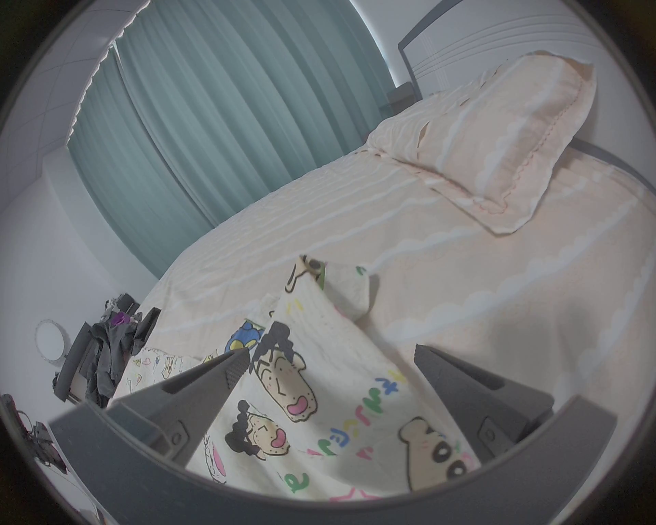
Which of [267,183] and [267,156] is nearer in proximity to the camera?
[267,156]

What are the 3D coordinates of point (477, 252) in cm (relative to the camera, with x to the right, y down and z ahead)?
(12.8, -0.9, 12.3)

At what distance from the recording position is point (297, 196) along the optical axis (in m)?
0.56

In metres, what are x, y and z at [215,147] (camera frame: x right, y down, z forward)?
(-0.821, -0.844, 1.020)

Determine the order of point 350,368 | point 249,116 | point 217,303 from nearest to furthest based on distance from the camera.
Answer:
point 350,368 → point 217,303 → point 249,116

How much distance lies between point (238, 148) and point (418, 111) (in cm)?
117.8

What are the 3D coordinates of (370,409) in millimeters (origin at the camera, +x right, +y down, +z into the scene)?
(21, 72, 70)

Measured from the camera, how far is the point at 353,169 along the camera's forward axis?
0.48 m

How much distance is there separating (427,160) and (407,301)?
9.85 inches

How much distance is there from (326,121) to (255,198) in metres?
0.77

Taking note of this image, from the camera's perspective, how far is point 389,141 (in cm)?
41.7

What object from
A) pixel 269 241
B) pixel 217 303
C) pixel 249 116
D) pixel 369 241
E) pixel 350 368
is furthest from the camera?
pixel 249 116

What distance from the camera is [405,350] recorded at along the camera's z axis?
9.9 centimetres

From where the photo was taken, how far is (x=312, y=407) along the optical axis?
8.1 centimetres

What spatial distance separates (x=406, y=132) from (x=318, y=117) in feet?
3.08

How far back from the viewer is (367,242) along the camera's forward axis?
20.3 cm

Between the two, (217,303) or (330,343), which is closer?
(330,343)

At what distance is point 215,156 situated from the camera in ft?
3.48

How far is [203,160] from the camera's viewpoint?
106.2 centimetres

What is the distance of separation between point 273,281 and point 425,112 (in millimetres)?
503

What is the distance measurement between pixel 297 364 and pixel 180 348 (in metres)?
0.27

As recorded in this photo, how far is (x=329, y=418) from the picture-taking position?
0.243 feet

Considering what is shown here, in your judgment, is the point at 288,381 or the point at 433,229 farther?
the point at 433,229
